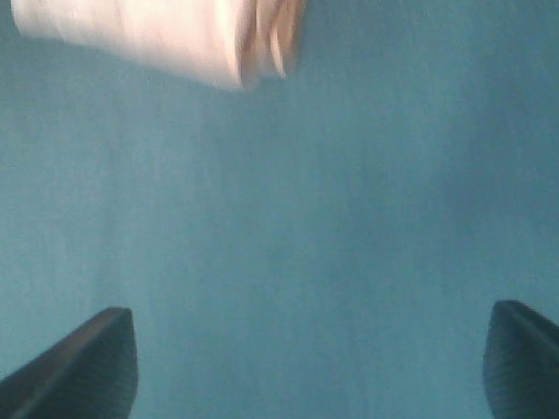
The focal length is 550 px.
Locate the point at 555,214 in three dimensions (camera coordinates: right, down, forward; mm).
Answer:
(145, 3, 284)

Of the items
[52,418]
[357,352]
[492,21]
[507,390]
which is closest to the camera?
[52,418]

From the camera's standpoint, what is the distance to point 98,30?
338 mm

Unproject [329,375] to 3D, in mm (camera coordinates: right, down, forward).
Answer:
(31, 103, 343)

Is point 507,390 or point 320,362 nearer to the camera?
point 507,390

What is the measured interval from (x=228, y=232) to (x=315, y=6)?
0.465 feet

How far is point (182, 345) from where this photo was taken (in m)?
0.370

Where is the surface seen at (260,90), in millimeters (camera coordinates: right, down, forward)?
(-11, -68, 317)

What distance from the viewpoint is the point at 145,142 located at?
0.346 meters

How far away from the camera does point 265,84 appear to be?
315 mm

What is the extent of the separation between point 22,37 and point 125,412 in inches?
12.18

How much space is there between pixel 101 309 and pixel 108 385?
29.2 centimetres

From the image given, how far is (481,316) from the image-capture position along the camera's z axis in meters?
0.307

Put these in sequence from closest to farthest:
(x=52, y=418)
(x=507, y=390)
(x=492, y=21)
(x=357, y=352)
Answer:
(x=52, y=418)
(x=507, y=390)
(x=492, y=21)
(x=357, y=352)

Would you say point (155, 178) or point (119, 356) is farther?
point (155, 178)

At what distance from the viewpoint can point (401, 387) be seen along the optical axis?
1.084 feet

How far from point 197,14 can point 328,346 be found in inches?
8.28

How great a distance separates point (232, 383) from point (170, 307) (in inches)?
2.53

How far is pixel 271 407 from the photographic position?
360 mm

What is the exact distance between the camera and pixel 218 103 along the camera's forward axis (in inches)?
12.85

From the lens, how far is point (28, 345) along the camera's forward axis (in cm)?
40.7

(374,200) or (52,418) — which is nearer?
(52,418)

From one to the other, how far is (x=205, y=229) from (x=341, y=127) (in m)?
0.108
